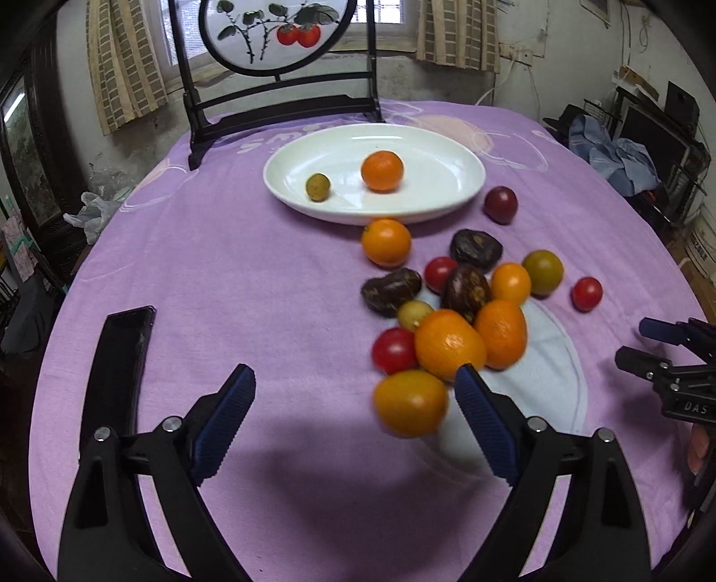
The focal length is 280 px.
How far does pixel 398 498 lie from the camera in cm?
12.0

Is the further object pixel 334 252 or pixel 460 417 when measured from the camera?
pixel 334 252

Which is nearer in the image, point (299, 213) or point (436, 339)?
point (436, 339)

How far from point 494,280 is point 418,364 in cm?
8.9

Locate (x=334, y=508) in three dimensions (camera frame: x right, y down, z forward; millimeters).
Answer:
(-11, 118, 118)

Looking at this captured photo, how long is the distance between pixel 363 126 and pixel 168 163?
14.87 inches

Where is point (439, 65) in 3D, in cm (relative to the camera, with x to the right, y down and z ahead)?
(34.7, -93.3, 78.9)

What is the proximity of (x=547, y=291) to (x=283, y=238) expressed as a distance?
0.24m

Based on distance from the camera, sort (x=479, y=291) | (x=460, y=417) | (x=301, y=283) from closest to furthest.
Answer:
(x=460, y=417)
(x=479, y=291)
(x=301, y=283)

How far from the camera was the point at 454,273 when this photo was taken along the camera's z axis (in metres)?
0.17

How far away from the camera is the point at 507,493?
11.1 cm

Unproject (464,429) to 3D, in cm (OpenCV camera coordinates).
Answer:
(6.6, 8.1, 14.2)

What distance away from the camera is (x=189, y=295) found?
21.2 cm

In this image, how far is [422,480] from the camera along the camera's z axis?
126mm

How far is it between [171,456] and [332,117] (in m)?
0.56

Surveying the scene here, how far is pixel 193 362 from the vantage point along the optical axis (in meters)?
0.17

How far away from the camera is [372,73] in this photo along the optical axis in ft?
1.21

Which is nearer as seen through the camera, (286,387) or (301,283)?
(286,387)

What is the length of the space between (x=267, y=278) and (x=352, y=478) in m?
0.16

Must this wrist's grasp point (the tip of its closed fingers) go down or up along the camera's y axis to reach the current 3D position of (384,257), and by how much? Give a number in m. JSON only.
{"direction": "up", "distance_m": 0.063}

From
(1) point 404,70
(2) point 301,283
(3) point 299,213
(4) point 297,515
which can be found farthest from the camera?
(1) point 404,70

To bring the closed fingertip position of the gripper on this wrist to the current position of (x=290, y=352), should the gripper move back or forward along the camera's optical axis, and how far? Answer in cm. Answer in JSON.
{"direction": "forward", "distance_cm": 4.9}

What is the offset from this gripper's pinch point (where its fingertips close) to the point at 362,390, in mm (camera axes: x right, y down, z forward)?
(5, 24, 32)

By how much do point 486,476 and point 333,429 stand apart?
97 millimetres

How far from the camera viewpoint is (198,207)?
0.29 metres

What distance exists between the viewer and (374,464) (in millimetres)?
134

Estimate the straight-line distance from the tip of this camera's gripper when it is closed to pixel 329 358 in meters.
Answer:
0.05
